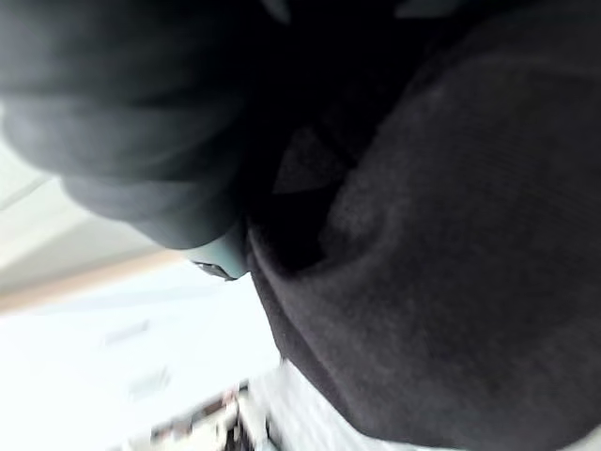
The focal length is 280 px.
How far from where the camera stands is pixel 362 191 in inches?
3.19

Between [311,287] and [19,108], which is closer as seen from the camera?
[19,108]

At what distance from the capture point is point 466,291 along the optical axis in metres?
0.062

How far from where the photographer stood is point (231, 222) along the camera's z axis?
0.090m

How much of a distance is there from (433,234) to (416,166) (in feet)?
0.062

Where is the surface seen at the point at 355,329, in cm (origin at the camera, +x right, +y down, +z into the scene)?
(1.7, 2.5, 7.8)

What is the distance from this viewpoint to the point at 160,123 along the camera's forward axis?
60 millimetres

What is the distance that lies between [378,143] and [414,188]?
0.060 feet

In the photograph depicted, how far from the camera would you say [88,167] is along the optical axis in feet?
0.216

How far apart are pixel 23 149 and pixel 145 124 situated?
2.9cm

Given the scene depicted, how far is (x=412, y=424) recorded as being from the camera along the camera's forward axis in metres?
0.077

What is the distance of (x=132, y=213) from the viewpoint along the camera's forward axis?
0.265 feet

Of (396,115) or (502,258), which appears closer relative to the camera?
(502,258)

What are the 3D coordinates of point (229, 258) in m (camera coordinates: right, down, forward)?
(-0.023, 0.008, 0.102)

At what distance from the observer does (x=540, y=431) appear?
59 millimetres

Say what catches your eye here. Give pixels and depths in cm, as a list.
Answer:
- black cloth (450, 283): 6.3 cm

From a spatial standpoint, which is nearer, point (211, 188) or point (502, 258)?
point (502, 258)

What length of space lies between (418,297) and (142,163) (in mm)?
73
